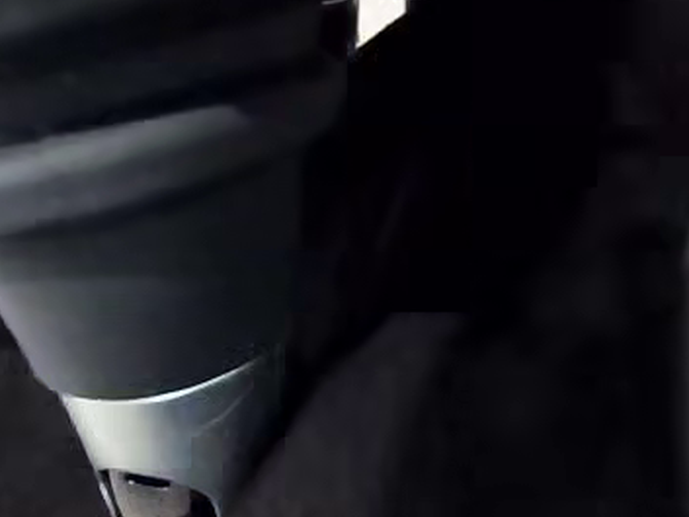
**Give the depth of the surface at column 321, row 118 relative to the camera. Give it in m. Roughly is fine. Leave out the unit.**
0.06

**Where along the depth axis is the surface at column 686, row 508, counting from the camera in m? Roughly is fine. Leave out the unit.**
0.09

**What's the distance from my viewpoint to the surface at column 6, row 478 in m? Roughly is fine. Leave out the unit.**
0.08

**How far does the camera sit from the surface at column 24, row 244 in m? Roughly is fine. Leave out the unit.**
0.06

**Less than 0.1 m between the lens and the surface at column 264, row 356? True or false?**
True

**What's the depth to the surface at column 135, row 240 in m? Roughly is fine. Leave out the unit.**
0.06

**Compute the norm of the vector from the surface at column 86, row 141 to the surface at column 686, row 508. Give it in m. Roughly is fine. Leave out the unit.**
0.10

